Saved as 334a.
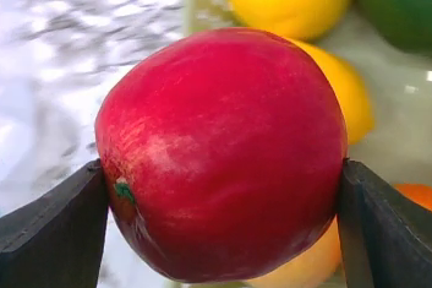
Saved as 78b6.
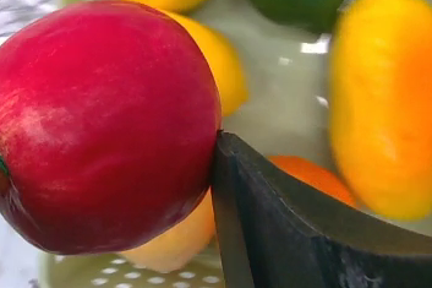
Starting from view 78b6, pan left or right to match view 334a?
Left
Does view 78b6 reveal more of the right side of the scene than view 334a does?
Yes
